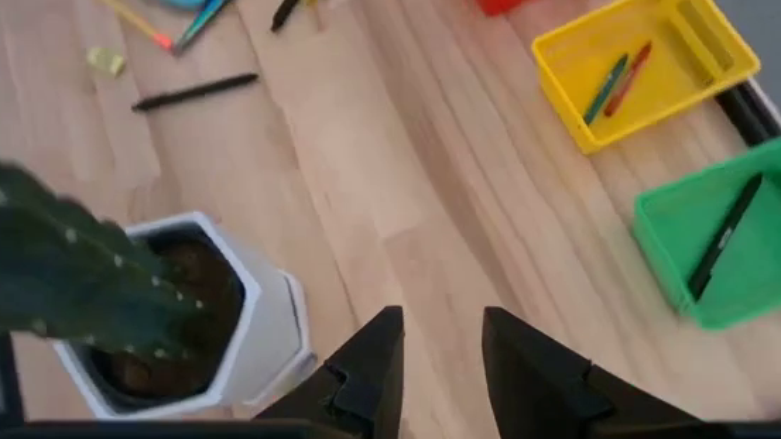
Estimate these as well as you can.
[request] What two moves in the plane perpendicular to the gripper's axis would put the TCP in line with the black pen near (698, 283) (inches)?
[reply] It's 9 in right and 4 in down.
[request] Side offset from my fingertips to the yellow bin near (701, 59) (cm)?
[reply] Roughly 26 cm right.
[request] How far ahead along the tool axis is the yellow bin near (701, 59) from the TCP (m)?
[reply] Approx. 0.35 m.
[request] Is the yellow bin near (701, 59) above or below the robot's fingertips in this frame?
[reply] In the frame, the yellow bin near (701, 59) is above the robot's fingertips.
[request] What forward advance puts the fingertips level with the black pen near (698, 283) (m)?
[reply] I'd say 0.25 m.
